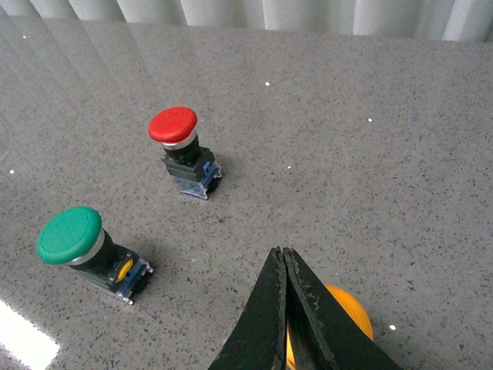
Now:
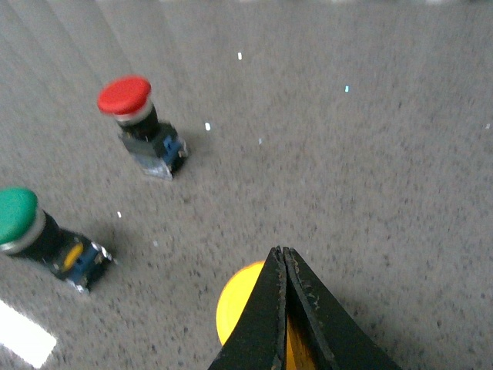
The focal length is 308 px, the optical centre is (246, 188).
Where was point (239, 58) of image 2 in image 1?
[267, 86]
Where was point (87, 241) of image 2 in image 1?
[136, 257]
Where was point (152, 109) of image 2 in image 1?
[196, 137]
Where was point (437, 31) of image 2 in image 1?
[455, 67]
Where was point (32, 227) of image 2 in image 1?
[96, 243]
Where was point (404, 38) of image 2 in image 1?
[423, 73]
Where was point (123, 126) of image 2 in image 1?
[168, 151]
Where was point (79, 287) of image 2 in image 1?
[125, 299]
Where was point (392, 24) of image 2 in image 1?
[411, 59]
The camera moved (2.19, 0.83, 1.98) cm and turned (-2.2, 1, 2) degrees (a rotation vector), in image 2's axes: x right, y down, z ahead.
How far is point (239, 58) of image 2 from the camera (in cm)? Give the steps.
In image 1: (267, 86)
Lens distortion: small
With the camera's turn undone = (267, 86) rotated by (2.2, -1, -2) degrees = (258, 72)
Shift in x = 258 - 239 = 19 px
Pixels from centre = 258 - 246 = 12 px
Depth = (focal length * move right - pixels from centre * move ahead) / shift = (308 * 2.19 - 12 * 1.98) / 19 = (674.52 - 23.76) / 19 = 650.76 / 19 = 34.3 cm
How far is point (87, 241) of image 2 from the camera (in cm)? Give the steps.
In image 1: (136, 257)
Lens distortion: small
With the camera's turn undone = (136, 257) rotated by (2.2, -1, -2) degrees = (133, 249)
Shift in x = 133 - 87 = 46 px
Pixels from centre = 133 - 246 = -113 px
Depth = (focal length * move right - pixels from centre * move ahead) / shift = (308 * 2.19 - (-113) * 1.98) / 46 = (674.52 - (-223.74)) / 46 = 898.26 / 46 = 19.5 cm
